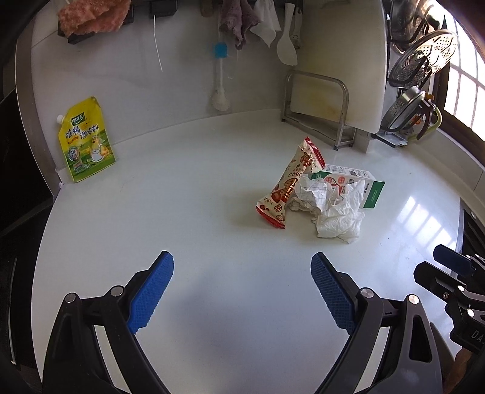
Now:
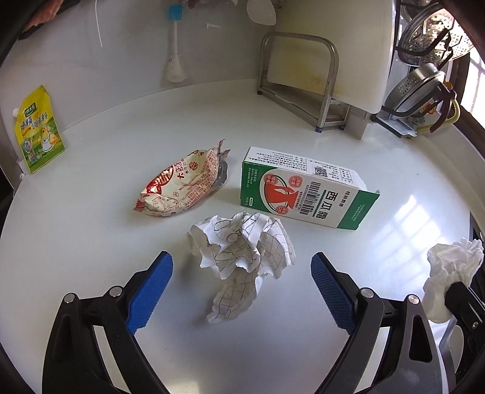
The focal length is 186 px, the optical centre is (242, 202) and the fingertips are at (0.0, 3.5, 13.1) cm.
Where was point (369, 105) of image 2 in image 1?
[370, 127]
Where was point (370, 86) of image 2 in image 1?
[370, 113]
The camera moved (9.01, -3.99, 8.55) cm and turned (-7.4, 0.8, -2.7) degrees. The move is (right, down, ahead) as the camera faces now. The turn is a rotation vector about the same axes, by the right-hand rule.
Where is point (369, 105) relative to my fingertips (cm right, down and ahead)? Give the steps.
Same point in image 1: (370, 127)
Lens distortion: too large to triangulate
Depth ≈ 19.2 cm
Right of the camera ≈ 18.1 cm
Down from the camera ≈ -13.9 cm
From the fingertips = (right, down, depth) - fingertips = (18.1, -13.9, 19.2) - (0.0, 3.5, 13.1) = (18.1, -17.4, 6.1) cm
Between the fingers? no
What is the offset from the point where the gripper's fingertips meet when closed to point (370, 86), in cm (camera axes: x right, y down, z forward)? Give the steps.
Same point in image 1: (370, 113)
Lens distortion: too large to triangulate
Depth ≈ 17.5 cm
Right of the camera ≈ 17.8 cm
Down from the camera ≈ -16.2 cm
From the fingertips = (right, down, depth) - fingertips = (17.8, -16.2, 17.5) - (0.0, 3.5, 13.1) = (17.8, -19.7, 4.4) cm
Between the fingers? no
